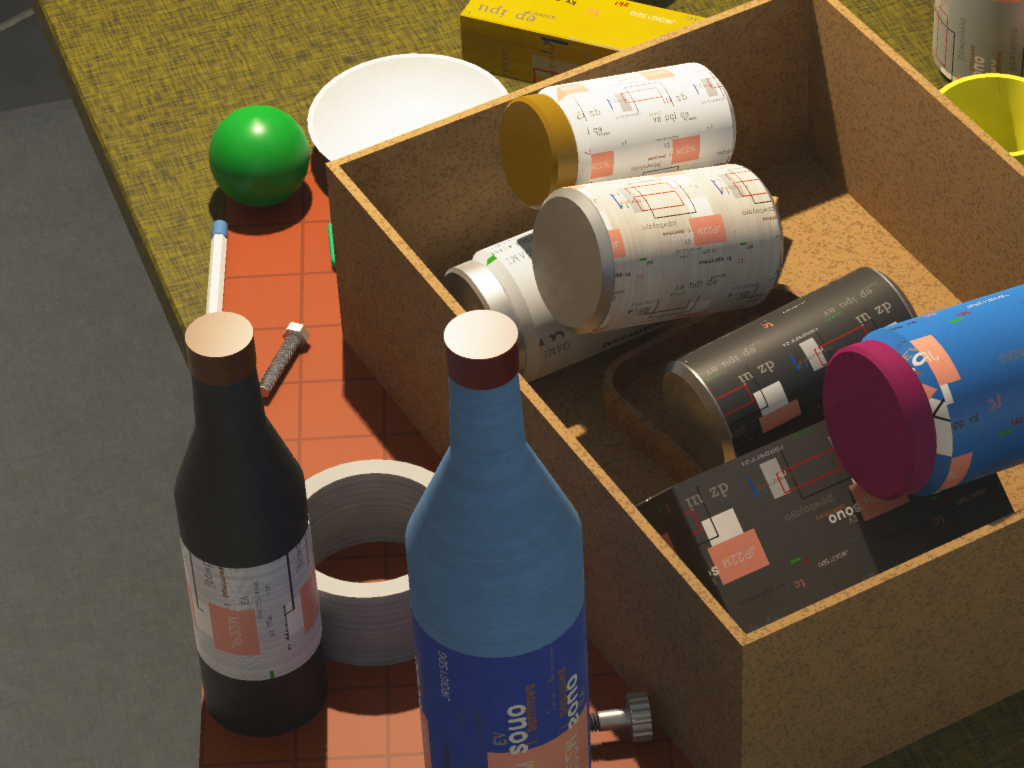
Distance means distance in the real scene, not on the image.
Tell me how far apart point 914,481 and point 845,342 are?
15.6 cm

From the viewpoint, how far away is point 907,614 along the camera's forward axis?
153.7 centimetres

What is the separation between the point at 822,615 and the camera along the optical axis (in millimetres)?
1504

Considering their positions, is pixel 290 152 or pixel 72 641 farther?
pixel 72 641

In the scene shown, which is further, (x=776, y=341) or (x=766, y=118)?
(x=766, y=118)

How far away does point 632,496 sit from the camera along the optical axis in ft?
5.664

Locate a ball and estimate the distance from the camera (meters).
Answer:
(259, 155), 1.875 meters

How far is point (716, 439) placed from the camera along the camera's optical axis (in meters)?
1.672

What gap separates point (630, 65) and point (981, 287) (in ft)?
0.725

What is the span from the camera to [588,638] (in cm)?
165.9

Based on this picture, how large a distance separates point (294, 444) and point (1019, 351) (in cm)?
41.1

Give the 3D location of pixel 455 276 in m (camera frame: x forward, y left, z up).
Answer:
(1.762, 0.029, 0.056)

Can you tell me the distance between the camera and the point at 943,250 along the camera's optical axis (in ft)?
5.980

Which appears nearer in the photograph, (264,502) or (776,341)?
(264,502)

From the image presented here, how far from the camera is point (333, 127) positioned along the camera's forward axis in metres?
1.945

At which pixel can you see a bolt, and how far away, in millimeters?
[627,718], 1599 millimeters

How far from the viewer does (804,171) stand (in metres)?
1.914

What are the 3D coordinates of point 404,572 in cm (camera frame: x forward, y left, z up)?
(169.7, 5.4, -9.4)

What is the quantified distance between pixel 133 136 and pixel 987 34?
1.622 ft
